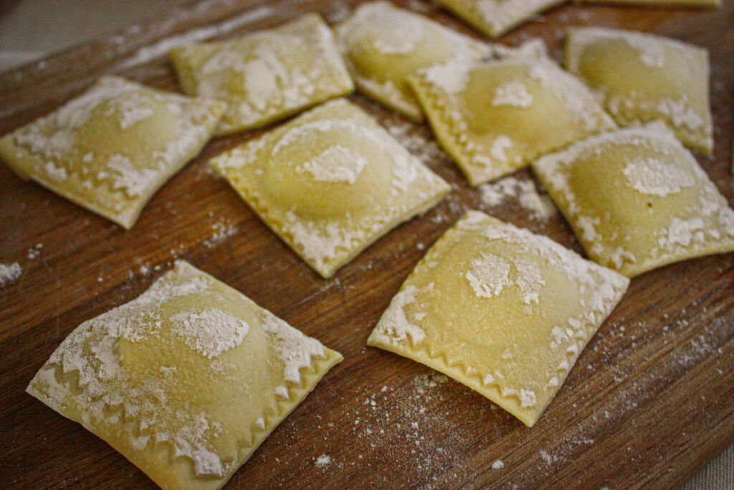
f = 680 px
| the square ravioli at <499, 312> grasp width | 4.8 cm |
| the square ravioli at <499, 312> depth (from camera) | 17.2 cm |
